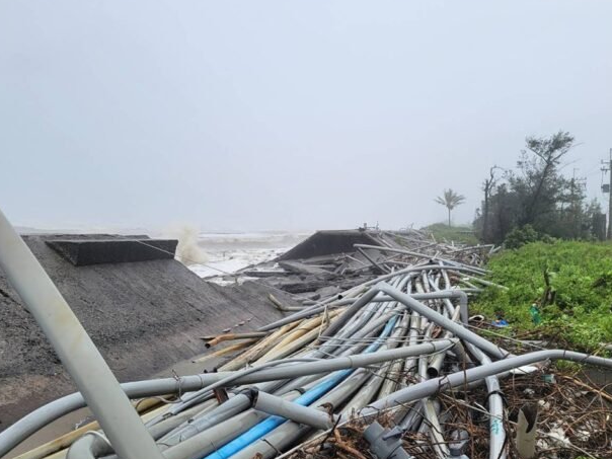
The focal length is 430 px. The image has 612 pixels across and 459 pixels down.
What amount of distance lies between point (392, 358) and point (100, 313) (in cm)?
317

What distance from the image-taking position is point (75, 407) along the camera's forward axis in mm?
1551

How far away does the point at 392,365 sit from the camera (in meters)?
2.62

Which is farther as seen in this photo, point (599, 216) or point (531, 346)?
point (599, 216)

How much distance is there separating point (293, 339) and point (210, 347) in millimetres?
1447

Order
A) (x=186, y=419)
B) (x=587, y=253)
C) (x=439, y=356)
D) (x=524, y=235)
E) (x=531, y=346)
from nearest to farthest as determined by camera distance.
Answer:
(x=186, y=419), (x=439, y=356), (x=531, y=346), (x=587, y=253), (x=524, y=235)

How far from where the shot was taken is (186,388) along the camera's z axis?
1829 millimetres

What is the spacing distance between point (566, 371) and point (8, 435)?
3461mm

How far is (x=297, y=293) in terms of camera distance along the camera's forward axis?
8.54m

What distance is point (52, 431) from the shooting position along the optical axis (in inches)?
105

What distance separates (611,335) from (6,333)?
5.21 metres

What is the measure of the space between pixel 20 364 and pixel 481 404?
327cm

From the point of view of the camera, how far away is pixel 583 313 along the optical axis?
4.73 m

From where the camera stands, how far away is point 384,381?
2.44 meters

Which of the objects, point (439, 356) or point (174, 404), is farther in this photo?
point (439, 356)

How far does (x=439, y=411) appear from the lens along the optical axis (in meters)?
2.15

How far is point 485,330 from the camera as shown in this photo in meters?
3.38

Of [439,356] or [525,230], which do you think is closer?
[439,356]

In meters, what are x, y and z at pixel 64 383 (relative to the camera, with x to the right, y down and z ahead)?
(-1.89, 1.21, 3.33)

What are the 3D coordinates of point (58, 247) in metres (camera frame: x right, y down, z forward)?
(-2.74, 0.21, 4.77)

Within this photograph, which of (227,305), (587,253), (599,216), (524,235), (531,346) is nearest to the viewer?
(531,346)

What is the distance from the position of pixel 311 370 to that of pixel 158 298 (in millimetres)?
3664

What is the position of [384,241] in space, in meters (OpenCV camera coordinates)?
(2.60, 0.42, 14.03)
